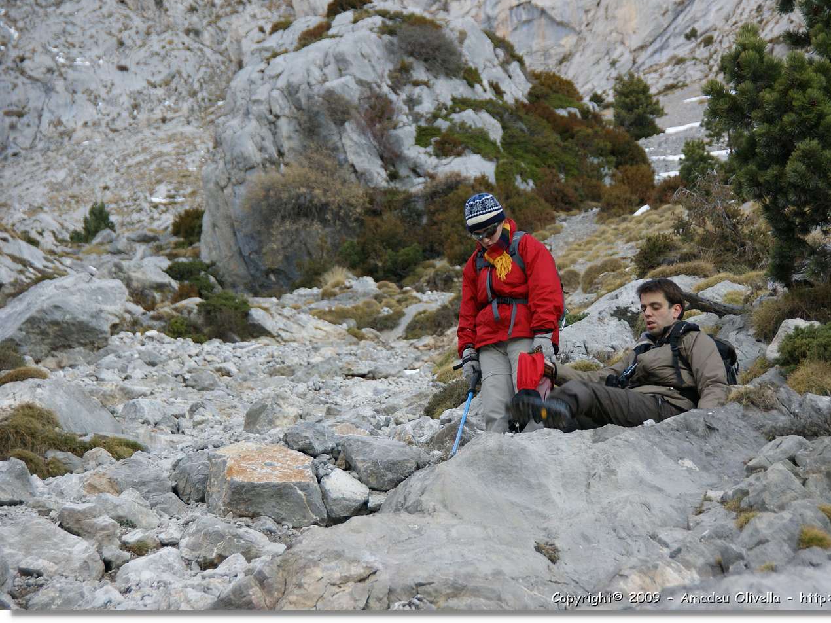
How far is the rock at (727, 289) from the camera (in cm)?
2000.0
